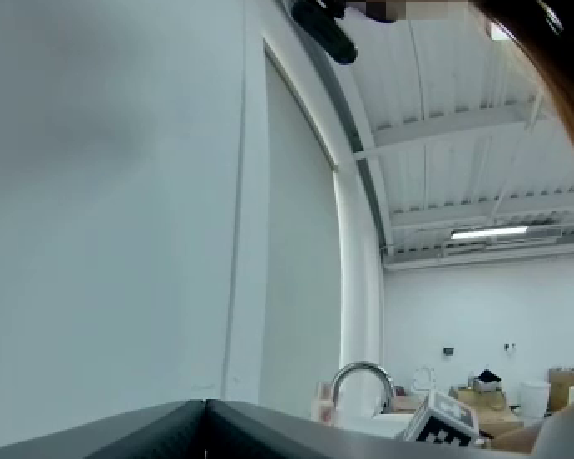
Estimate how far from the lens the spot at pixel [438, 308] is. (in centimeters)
About 480.3 centimeters
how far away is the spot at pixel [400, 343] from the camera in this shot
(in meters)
About 4.628 meters
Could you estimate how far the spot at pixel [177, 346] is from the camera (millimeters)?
About 212 millimeters
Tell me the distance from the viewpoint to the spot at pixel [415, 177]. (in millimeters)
About 3106 millimeters
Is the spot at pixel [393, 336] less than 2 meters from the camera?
Nope
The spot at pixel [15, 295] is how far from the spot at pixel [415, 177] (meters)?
About 3.530 meters
